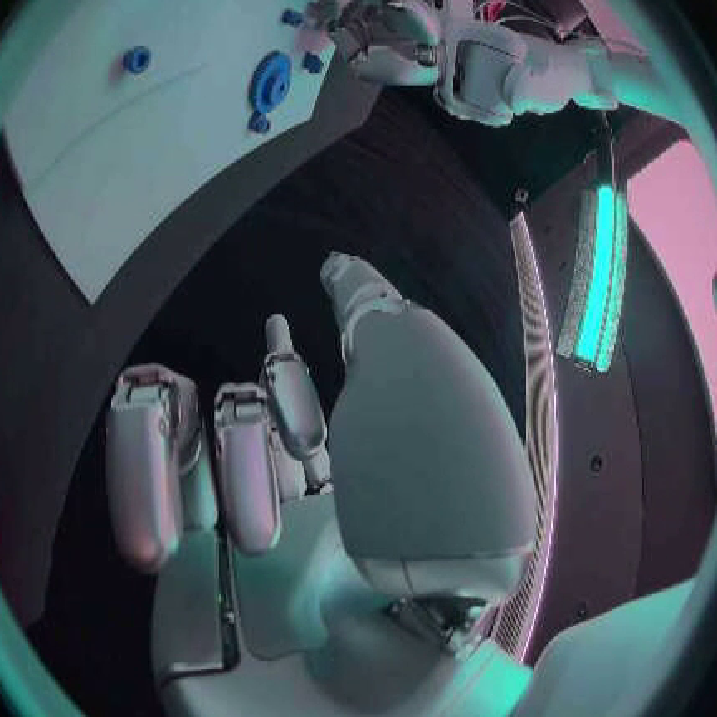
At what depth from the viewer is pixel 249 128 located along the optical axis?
0.640 feet

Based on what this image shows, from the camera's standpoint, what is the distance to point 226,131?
166 millimetres

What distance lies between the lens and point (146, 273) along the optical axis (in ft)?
0.565

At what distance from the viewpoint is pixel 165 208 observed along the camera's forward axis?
0.149 m

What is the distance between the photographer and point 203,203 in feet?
0.703

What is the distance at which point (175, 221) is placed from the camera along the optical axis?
0.596 feet

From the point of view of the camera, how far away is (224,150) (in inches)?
7.19

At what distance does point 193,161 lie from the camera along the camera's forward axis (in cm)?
15.1
